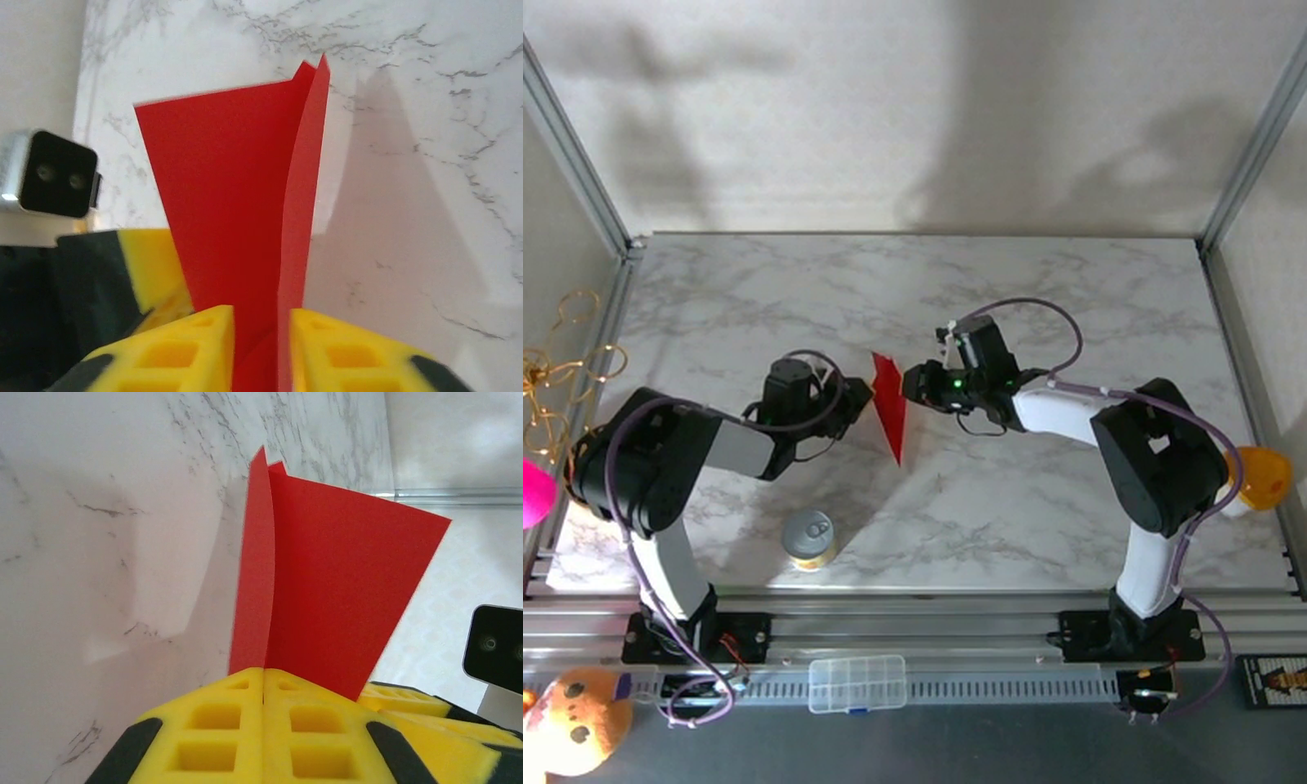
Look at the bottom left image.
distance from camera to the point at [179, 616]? ~130 mm
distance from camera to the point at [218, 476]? ~141 mm
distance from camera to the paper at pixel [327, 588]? ~108 mm
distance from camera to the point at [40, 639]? ~83 mm
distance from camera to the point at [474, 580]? ~667 mm
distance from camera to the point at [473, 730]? ~129 mm
